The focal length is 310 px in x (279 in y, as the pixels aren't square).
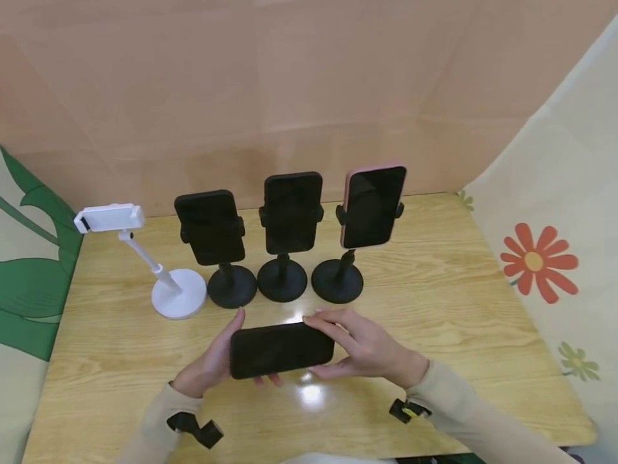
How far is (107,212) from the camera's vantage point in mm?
347

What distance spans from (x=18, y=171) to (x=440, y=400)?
0.833 metres

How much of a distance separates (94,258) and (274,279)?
459 millimetres

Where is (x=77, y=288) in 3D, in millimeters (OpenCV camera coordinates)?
(-545, 148, 641)

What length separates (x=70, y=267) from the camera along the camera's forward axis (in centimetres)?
66.0

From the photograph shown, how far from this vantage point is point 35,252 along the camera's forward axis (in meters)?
0.548

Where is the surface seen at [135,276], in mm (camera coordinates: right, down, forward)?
(-414, 117, 675)

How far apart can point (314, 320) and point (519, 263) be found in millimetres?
547

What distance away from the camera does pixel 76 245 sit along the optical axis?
2.260 ft

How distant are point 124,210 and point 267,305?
1.321 feet

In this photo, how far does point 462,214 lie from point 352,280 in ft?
1.259

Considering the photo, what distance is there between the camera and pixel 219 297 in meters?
0.667

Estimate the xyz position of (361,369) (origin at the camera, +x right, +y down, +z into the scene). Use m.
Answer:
(0.066, 0.196, 0.413)

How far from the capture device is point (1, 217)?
47.2cm

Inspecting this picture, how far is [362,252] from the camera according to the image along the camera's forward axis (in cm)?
78.1

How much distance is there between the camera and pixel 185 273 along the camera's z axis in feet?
2.171

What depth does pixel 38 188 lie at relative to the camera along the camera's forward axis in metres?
0.575
